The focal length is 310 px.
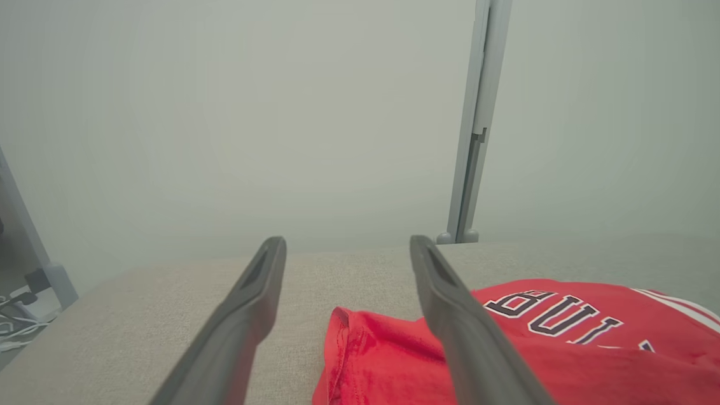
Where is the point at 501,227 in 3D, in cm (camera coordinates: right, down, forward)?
(38.0, 6.9, 83.4)

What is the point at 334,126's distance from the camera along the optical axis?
26.64 inches

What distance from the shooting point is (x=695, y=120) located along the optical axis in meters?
0.779

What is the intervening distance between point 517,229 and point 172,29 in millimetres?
906

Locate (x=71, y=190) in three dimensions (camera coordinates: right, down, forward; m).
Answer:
(-0.615, -0.027, 0.631)

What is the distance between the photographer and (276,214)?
724 mm

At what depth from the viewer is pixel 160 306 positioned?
36.0 cm

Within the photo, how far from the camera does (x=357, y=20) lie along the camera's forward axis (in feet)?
2.017

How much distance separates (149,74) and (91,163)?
0.743 feet

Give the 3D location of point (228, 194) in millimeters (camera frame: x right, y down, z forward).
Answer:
(-294, -17, 691)

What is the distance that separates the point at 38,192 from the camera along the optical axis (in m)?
0.621

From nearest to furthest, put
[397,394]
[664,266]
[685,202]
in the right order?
[397,394], [664,266], [685,202]

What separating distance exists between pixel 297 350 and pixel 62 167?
680mm

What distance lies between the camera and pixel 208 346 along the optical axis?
0.205 feet

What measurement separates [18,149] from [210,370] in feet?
2.808

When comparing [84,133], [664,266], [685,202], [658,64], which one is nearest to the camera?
[664,266]

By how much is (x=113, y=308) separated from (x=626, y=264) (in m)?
0.699

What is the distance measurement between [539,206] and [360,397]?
0.769 m

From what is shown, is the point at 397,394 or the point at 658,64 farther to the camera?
the point at 658,64

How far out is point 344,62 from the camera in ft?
2.091

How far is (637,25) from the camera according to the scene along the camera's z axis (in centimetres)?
68.2

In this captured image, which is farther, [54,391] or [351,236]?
[351,236]
